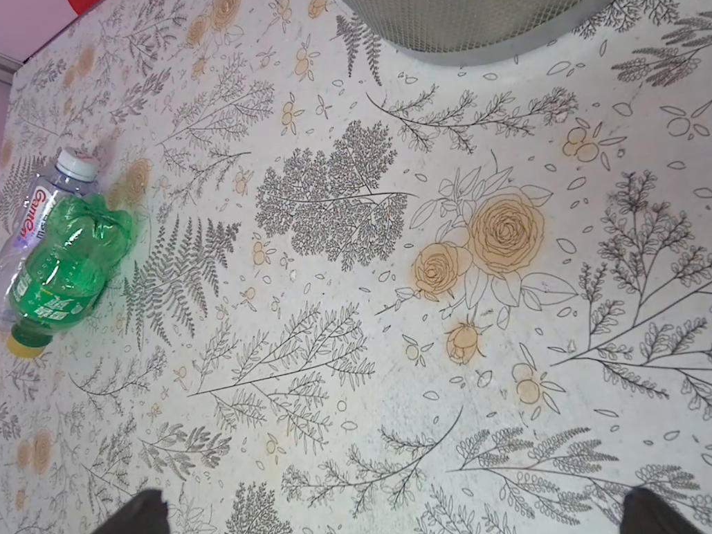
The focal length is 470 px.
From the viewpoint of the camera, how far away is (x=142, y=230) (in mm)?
440

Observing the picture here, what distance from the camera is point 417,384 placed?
24.6 centimetres

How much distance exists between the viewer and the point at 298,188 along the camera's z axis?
0.324m

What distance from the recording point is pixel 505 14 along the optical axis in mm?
204

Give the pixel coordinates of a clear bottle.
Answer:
[33, 216]

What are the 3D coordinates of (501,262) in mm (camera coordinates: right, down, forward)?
(73, -2, 227)

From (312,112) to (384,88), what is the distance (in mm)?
61

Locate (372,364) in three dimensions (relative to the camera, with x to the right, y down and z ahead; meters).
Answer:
(0.011, 0.052, 0.266)

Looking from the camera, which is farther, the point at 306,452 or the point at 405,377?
the point at 306,452

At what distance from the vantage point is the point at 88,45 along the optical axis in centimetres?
57.8

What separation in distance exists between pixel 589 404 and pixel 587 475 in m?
0.027

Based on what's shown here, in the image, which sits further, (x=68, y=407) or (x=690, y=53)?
(x=68, y=407)

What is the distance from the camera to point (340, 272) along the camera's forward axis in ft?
0.951

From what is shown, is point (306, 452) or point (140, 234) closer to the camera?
point (306, 452)

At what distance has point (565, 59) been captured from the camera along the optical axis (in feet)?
0.723

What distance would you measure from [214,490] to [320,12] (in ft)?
1.061

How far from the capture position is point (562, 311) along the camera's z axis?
0.206 meters

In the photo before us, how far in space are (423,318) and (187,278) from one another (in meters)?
0.219
